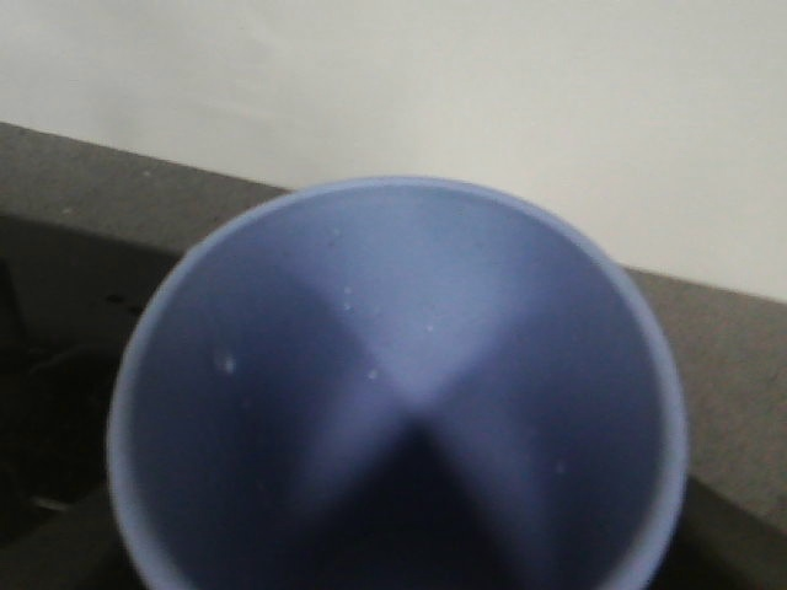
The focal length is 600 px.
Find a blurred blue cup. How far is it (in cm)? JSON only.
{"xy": [401, 392], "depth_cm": 13.9}
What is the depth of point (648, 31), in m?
0.354
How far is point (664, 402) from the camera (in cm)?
8.5
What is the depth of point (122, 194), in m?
0.395
